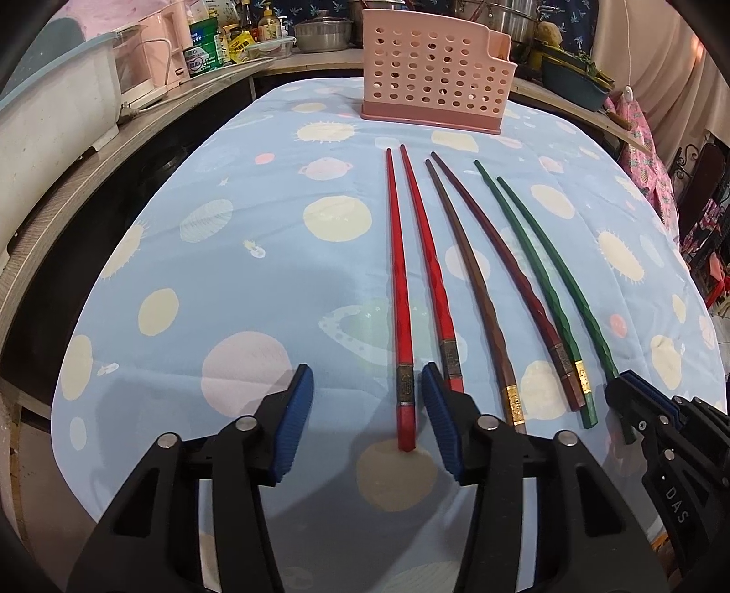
From the viewpoint of this photo, point (479, 152) is 24.9 centimetres away.
Point (432, 245) appears at a camera distance of 16.8 centimetres.
From where the picture was taken, point (579, 205) is about 21.4 centimetres away.
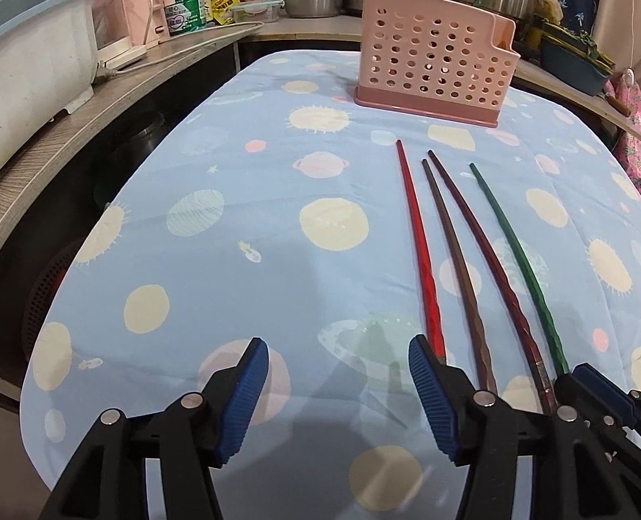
From the viewpoint of this photo, point (175, 277) is 17.4 centimetres away.
Point (582, 244) appears at a camera distance of 19.1 centimetres.
From where the picture was taken, point (138, 225) is about 20.1 centimetres away.
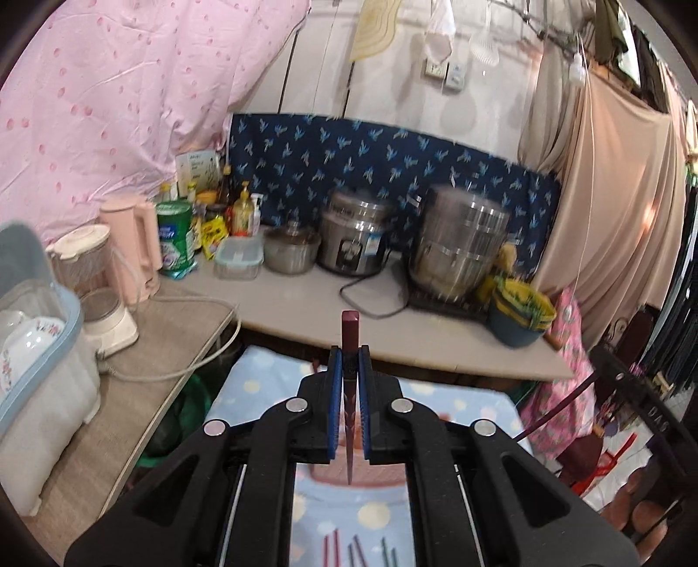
From the viewpoint of this photo, point (171, 430) is 49.1 centimetres away.
Point (195, 154) appears at a camera distance of 81.1 centimetres.
From where the picture was taken, point (550, 289) is about 95.4 centimetres away.
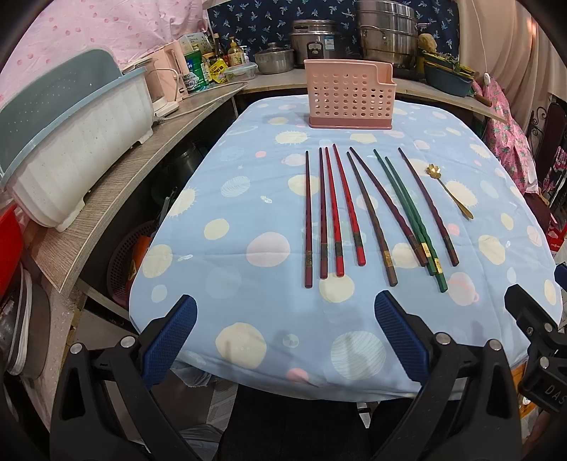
From the viewpoint of this photo, point (182, 255) is 25.3 centimetres away.
Point (318, 251) appears at a camera distance of 23.4 centimetres.
From where the picture was taken, point (415, 312) is about 17.3 centimetres away.
